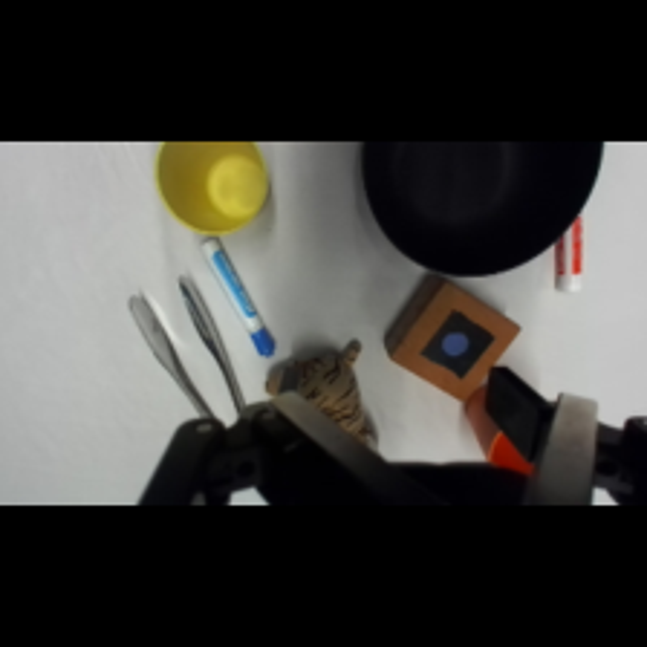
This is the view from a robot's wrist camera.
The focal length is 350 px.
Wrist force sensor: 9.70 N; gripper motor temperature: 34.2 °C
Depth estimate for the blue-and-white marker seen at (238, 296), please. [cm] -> 33.0 centimetres
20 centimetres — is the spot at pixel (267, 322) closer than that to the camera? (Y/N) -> N
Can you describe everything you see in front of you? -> I see a white surface with a yellow cup or bowl, a large black bowl, a blue-and-white marker and a red-and-white marker. There is also a metal tong-like utensil, a striped animal toy, a brown block with a blue dot on a dark square, and an orange object partly hidden by my gripper. My dark gripper fingers reach in from the bottom of the view.
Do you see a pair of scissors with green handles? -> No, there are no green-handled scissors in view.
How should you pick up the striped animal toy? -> I should close my fingers gently around its body so I don't squash it or knock it away.
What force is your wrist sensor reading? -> 9.70 N
